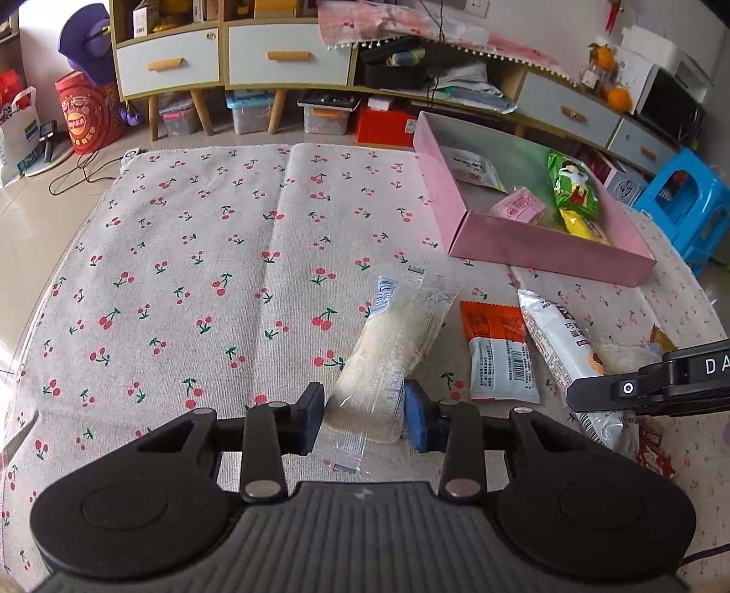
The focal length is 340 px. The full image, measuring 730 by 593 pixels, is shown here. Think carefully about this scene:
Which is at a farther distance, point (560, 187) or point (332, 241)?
point (560, 187)

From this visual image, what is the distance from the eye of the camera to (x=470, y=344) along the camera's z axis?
0.677 feet

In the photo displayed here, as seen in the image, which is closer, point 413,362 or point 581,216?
point 413,362

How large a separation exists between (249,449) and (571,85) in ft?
4.23

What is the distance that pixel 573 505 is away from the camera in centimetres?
4.7

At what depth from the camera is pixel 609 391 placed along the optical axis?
0.13m

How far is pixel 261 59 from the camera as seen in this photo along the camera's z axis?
2.451ft

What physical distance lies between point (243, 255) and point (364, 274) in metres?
0.09

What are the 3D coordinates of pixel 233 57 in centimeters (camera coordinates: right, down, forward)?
(-37.0, -72.8, 72.7)

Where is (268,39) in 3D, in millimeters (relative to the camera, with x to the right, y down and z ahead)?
(-261, -757, 696)

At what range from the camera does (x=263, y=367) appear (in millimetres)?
186

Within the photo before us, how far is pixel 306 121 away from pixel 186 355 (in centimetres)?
101.9

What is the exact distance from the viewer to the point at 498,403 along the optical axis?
18.8 centimetres

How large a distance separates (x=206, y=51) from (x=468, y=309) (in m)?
1.03

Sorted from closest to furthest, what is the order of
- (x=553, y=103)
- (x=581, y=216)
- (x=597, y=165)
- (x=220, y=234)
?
(x=220, y=234) < (x=581, y=216) < (x=553, y=103) < (x=597, y=165)

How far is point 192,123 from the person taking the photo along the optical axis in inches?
36.42

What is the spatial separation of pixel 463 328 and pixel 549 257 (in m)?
0.12

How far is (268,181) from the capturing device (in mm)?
288

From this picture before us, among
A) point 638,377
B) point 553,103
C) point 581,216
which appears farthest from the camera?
point 553,103

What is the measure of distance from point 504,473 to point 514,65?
1181 millimetres

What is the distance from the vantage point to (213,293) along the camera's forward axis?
20.9 centimetres

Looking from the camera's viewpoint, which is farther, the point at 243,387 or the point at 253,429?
the point at 243,387

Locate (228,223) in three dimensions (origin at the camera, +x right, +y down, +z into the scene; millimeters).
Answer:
(-106, -69, 249)
